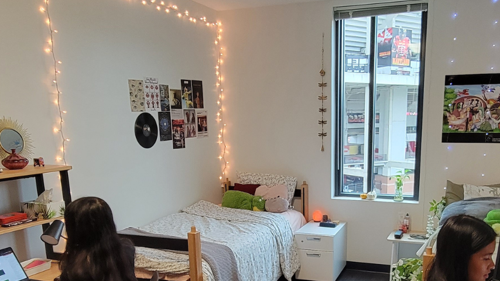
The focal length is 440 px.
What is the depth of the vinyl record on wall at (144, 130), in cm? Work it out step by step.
Edges: (146, 111), (146, 148)
Actual size ≈ 30.9 cm
Size in the image = 148 - 111 = 37 px
Distance from the camera = focal length × actual size / size in the image = 440 × 30.9 / 37 = 367.5 cm
